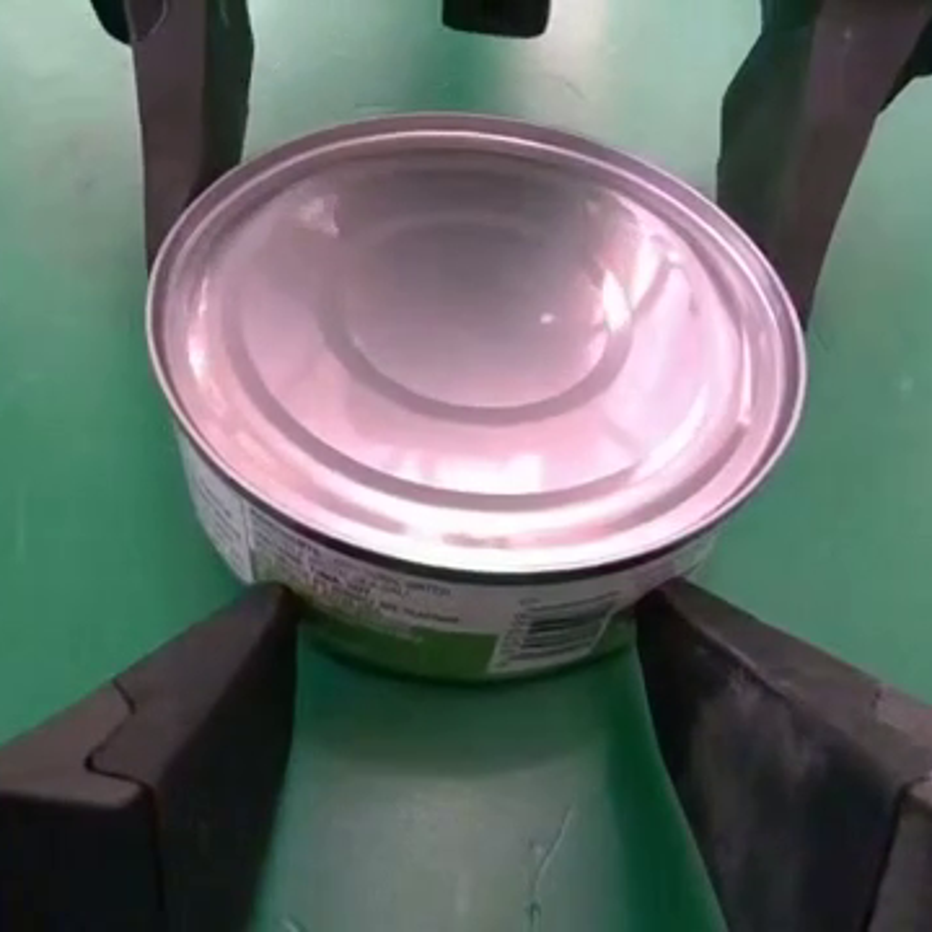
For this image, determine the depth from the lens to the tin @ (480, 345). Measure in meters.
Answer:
0.108m
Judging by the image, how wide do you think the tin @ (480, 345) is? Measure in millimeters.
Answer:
79mm
